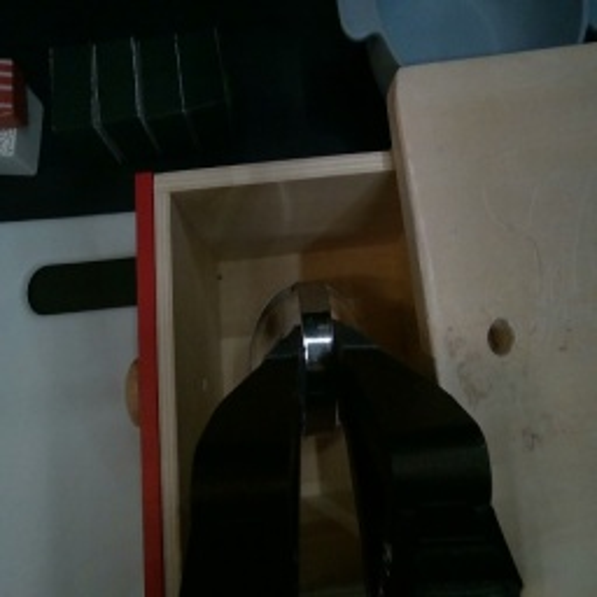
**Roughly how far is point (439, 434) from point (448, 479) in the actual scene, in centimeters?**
0.7

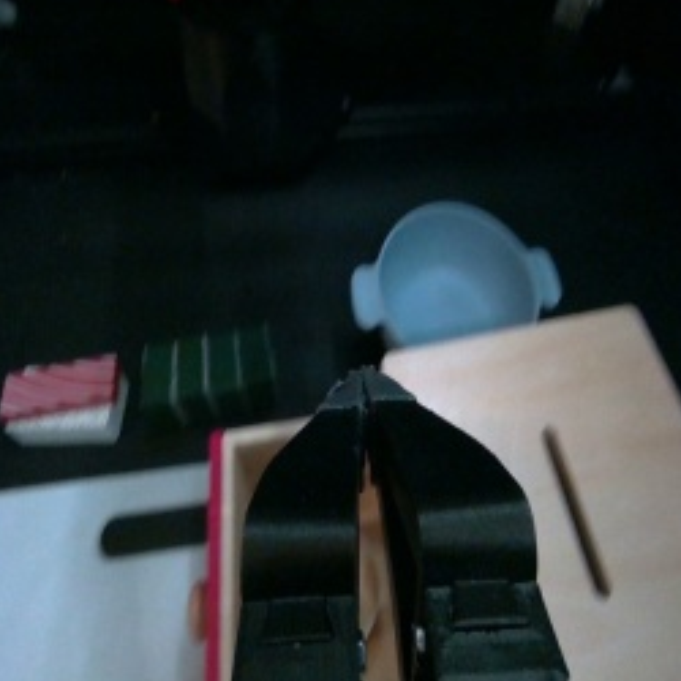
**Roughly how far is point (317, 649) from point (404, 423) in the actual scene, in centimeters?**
4.5

